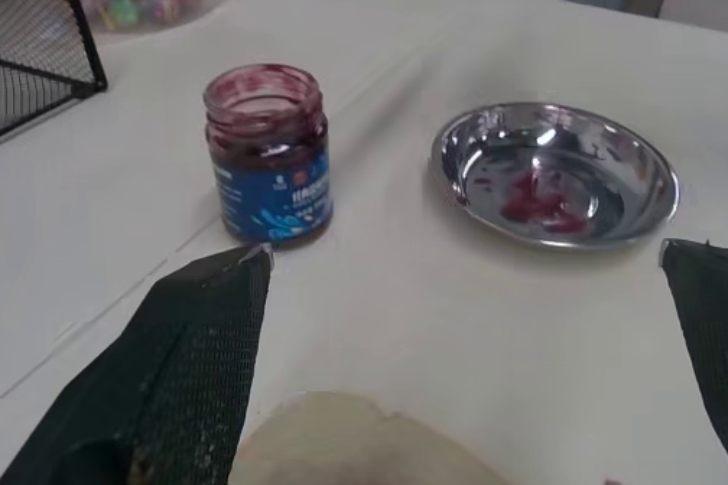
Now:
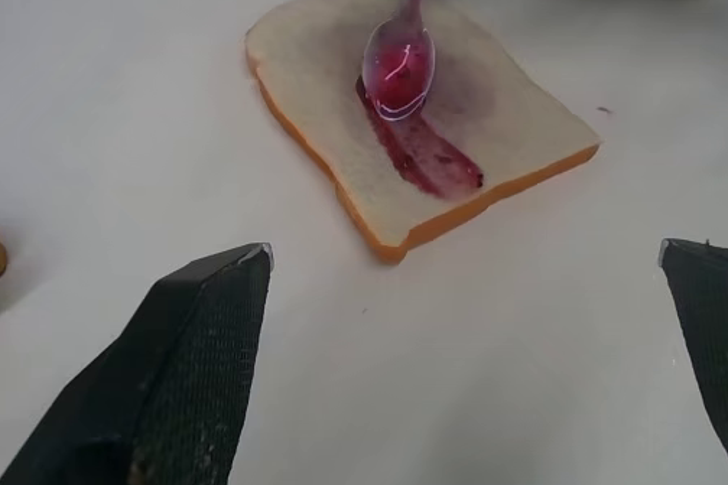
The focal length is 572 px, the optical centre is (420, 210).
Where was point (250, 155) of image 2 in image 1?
out of view
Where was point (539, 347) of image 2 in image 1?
out of view
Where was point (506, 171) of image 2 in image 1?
out of view
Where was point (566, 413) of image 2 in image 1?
out of view
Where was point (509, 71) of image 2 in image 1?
out of view
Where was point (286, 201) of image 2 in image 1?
out of view
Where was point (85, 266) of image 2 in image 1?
out of view
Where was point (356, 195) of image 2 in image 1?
out of view
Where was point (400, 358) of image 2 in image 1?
out of view
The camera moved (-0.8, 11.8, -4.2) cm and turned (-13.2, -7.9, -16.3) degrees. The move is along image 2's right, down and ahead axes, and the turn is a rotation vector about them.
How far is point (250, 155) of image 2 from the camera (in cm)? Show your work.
Same point in image 1: out of view, so can't triangulate
Estimated depth ≈ 21.5 cm
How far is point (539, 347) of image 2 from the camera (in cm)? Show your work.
Same point in image 1: out of view, so can't triangulate
Estimated depth ≈ 18.4 cm
